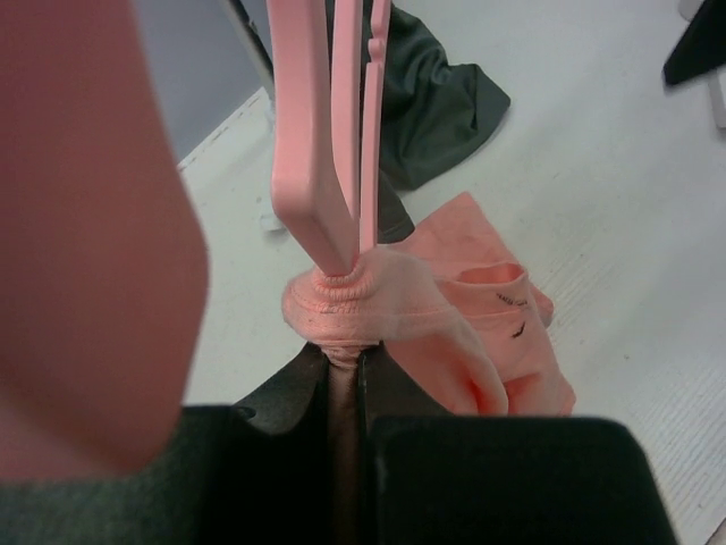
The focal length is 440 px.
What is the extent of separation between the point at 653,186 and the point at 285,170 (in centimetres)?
46.4

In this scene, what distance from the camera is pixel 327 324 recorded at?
0.365 ft

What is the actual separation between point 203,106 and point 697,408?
68.2 centimetres

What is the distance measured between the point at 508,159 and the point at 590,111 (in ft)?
0.34

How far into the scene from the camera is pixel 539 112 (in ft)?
1.63

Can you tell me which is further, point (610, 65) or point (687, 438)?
point (610, 65)

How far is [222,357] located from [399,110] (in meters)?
0.34

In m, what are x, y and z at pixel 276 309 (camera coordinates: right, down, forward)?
(-0.104, 0.037, 0.491)

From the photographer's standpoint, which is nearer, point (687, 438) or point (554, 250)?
point (687, 438)

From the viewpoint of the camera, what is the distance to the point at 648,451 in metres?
0.34

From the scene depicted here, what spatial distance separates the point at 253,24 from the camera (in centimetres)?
48.1

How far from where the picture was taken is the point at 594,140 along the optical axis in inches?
18.29

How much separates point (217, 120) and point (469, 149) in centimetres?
38.6

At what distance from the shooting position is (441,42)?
58.5 centimetres

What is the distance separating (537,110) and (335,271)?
1.573ft

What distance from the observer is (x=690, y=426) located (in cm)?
34.1

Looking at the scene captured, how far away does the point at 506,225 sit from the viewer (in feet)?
1.49

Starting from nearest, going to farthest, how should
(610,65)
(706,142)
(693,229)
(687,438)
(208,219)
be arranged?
1. (687,438)
2. (693,229)
3. (706,142)
4. (610,65)
5. (208,219)

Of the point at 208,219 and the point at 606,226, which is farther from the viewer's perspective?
the point at 208,219

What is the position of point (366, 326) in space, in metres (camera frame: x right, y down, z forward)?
(-0.001, 0.013, 0.114)

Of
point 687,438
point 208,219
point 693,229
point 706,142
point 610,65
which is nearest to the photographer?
point 687,438

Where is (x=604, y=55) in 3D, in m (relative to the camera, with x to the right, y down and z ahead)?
(0.270, -0.255, 0.505)

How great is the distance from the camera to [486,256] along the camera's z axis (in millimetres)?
431
